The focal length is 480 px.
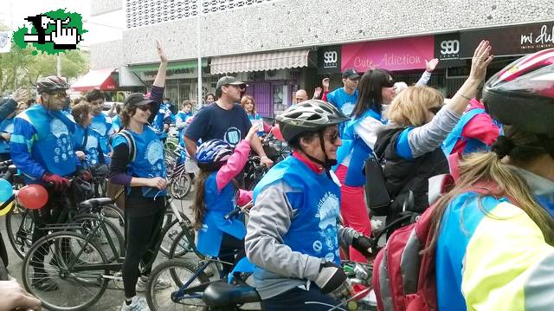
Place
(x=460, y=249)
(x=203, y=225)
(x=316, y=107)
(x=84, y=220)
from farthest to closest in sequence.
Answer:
(x=84, y=220) → (x=203, y=225) → (x=316, y=107) → (x=460, y=249)

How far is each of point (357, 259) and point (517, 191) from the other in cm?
278

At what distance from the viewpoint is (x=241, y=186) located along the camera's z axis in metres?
6.27

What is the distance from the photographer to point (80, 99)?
7.86 meters

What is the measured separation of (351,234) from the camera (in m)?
2.67

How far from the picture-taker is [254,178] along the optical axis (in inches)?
315

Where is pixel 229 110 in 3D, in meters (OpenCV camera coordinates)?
(-0.51, -0.49, 5.21)

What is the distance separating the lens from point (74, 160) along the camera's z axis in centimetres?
524

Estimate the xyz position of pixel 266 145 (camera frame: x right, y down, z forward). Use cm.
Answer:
(-20, -20, 905)

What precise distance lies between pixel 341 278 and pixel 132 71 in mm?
24811

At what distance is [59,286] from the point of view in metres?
4.78

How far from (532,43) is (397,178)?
9996 mm

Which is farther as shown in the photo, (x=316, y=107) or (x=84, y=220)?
(x=84, y=220)

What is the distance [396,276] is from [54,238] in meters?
3.97

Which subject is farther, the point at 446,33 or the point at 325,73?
the point at 325,73

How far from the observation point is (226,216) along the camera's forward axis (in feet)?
12.2

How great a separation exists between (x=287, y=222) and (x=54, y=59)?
58287mm

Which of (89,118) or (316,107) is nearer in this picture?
(316,107)

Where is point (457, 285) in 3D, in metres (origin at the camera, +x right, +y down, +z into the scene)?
(0.43, 0.31, 1.14)

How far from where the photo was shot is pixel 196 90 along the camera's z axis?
22.4 metres

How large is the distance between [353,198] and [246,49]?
47.9 feet

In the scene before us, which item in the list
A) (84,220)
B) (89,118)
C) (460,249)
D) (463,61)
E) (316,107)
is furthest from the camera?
(463,61)

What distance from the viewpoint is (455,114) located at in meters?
2.68
